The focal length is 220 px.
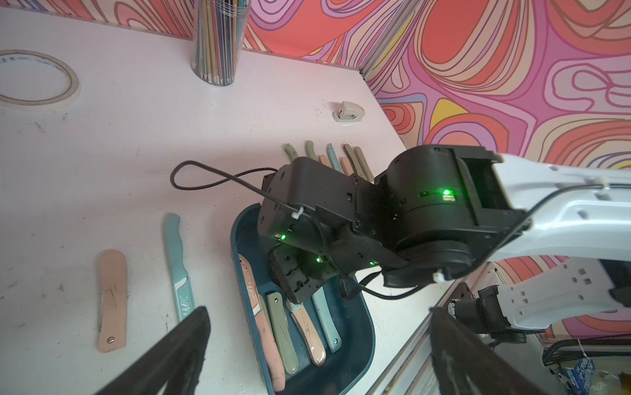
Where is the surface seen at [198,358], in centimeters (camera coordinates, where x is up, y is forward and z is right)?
(-6.0, 8.6, -4.6)

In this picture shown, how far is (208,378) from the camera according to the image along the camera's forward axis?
25.3 cm

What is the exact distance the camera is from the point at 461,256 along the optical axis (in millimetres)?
139

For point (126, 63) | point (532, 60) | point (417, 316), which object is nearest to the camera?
point (126, 63)

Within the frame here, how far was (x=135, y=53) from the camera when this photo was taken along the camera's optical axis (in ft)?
1.276

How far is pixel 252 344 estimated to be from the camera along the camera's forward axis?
0.937ft

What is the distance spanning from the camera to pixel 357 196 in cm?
16.5

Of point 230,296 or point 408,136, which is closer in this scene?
point 230,296

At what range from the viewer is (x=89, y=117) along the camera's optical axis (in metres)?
0.310

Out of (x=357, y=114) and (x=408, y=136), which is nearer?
(x=357, y=114)

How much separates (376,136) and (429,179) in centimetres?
55.5

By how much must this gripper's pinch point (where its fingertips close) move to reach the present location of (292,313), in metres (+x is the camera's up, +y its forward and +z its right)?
(-0.111, 0.223, -0.034)

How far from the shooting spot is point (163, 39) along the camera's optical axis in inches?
17.02

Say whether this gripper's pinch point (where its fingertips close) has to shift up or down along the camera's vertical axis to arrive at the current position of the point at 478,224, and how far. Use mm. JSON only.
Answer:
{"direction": "up", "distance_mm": 33}

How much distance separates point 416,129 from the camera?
766 mm

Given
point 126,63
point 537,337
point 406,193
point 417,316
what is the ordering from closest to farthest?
point 406,193 → point 126,63 → point 417,316 → point 537,337

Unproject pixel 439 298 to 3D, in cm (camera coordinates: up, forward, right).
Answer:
(-21.9, 49.4, 27.5)

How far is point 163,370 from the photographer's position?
0.067 metres

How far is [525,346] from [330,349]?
0.592m

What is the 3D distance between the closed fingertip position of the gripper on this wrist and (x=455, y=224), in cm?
9.9

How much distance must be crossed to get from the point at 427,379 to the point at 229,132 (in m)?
0.549

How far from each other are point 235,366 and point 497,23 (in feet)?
2.847

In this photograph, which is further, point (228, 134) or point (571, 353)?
point (571, 353)

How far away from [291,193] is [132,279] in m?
0.244

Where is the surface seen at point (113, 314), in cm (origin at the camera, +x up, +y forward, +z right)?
(-12.1, 23.6, -21.8)

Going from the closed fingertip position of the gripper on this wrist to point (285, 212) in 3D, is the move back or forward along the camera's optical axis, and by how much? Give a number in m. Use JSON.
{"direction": "forward", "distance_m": 0.061}

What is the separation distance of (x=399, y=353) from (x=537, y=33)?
721 mm
